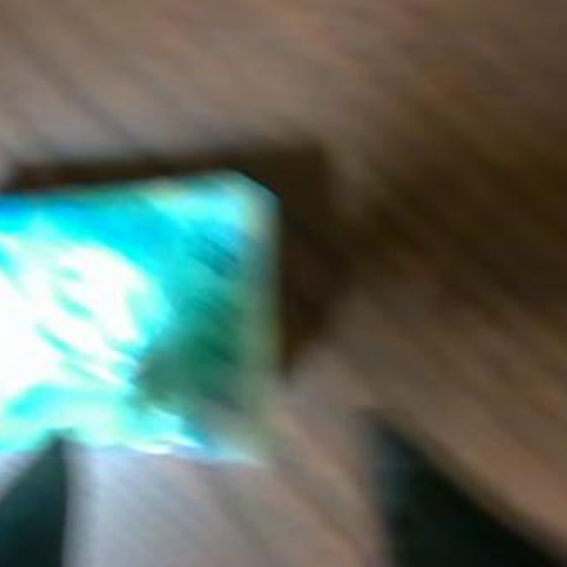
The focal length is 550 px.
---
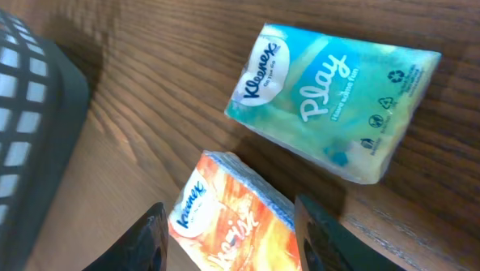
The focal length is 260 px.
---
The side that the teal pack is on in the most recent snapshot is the right.
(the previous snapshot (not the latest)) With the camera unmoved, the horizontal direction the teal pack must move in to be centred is right.
